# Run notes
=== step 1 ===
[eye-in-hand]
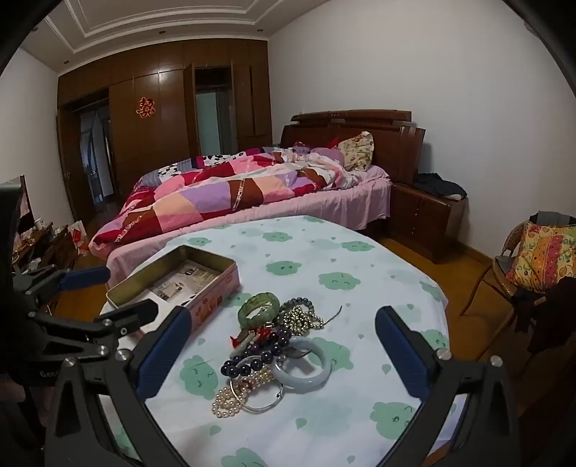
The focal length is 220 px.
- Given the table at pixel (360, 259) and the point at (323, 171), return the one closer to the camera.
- the table at pixel (360, 259)
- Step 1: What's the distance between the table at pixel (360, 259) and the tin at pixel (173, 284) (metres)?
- roughly 0.36 m
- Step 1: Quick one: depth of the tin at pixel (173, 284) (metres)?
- roughly 0.38 m
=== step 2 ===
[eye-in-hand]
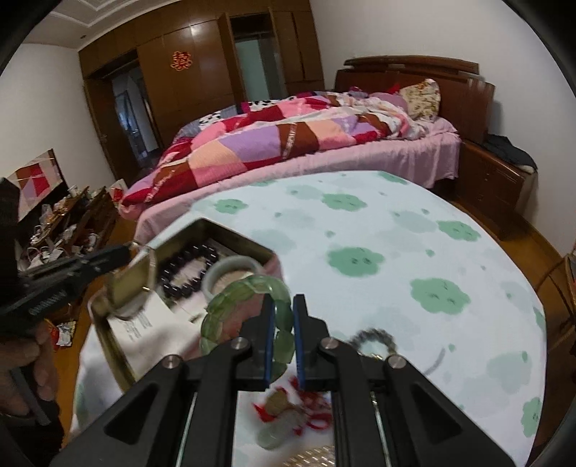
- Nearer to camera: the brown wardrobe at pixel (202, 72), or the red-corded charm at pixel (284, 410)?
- the red-corded charm
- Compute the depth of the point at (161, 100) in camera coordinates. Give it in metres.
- roughly 2.25 m
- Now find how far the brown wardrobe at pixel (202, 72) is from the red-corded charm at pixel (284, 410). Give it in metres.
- roughly 3.45 m
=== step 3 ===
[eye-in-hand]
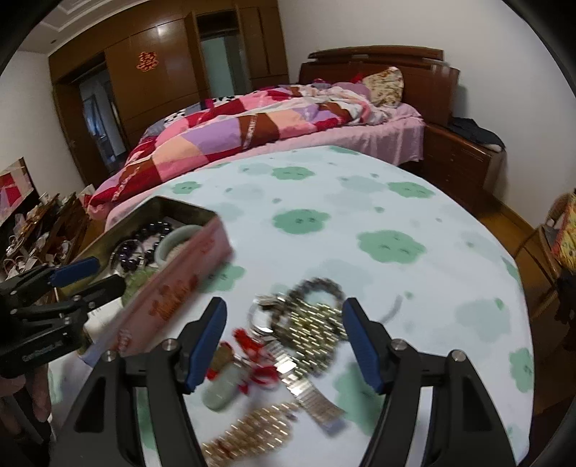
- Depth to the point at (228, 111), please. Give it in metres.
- roughly 1.02 m
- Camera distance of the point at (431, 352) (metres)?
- roughly 0.12 m
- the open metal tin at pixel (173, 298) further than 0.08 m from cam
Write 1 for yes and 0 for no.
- 1
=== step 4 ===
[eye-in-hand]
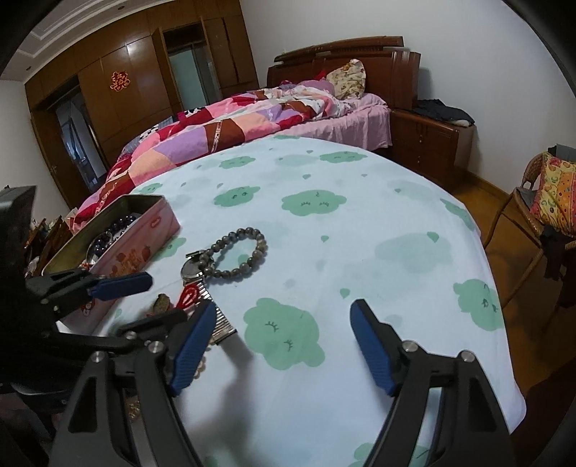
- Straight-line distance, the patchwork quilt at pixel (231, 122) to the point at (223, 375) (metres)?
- roughly 1.11 m
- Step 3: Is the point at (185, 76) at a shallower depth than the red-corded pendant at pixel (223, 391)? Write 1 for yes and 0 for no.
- 0
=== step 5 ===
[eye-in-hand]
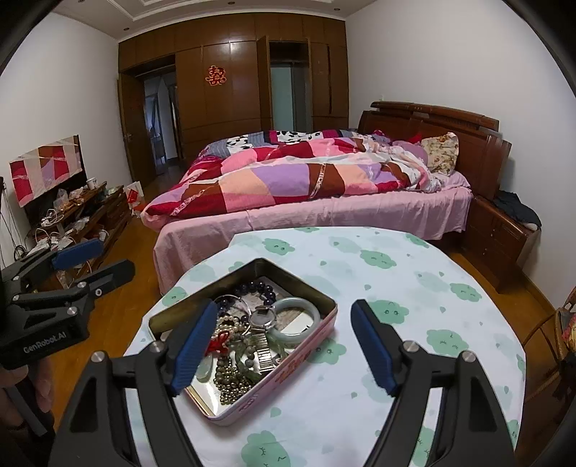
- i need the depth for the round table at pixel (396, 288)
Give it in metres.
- roughly 0.32 m
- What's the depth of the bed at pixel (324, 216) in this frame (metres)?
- roughly 0.94 m
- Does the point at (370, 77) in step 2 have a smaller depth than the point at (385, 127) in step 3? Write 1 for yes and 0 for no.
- 0
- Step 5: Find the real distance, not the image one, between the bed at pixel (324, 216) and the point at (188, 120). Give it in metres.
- roughly 2.83 m
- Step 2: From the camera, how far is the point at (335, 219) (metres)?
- roughly 0.30 m
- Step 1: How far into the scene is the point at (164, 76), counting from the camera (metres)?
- roughly 2.19 m
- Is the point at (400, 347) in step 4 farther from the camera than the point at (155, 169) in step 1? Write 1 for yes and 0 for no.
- 0
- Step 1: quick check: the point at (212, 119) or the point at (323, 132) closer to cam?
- the point at (323, 132)
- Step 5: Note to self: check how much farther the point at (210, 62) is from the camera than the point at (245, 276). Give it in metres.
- roughly 1.86 m
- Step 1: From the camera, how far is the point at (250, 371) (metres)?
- roughly 0.20 m
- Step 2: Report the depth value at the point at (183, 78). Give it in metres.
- roughly 2.17 m
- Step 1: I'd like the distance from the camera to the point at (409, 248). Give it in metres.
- roughly 1.51 m
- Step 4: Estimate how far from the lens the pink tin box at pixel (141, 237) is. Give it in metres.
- roughly 0.21 m
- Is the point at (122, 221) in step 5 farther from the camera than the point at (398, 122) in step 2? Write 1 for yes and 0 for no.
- 1
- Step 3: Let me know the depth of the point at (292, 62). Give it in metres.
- roughly 2.52 m
